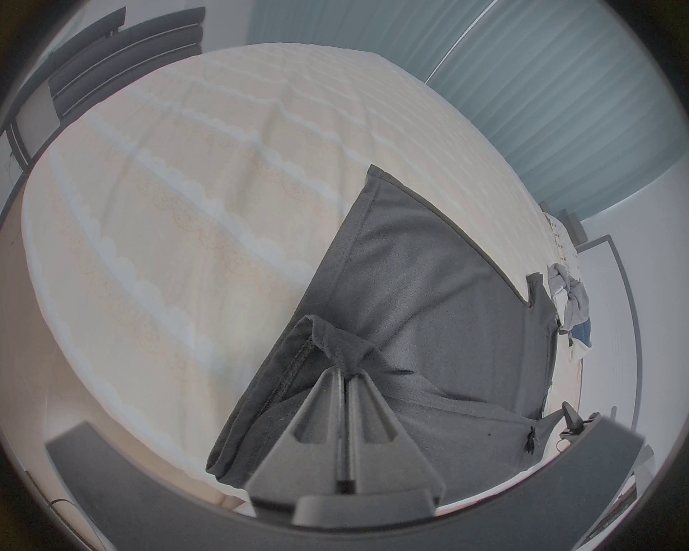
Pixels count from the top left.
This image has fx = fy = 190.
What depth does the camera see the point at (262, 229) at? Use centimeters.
Around 12.9 cm

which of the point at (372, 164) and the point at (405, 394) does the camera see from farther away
The point at (372, 164)

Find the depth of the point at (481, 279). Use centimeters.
Around 21.1 cm

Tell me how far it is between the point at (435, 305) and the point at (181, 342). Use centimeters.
Around 20.0 cm

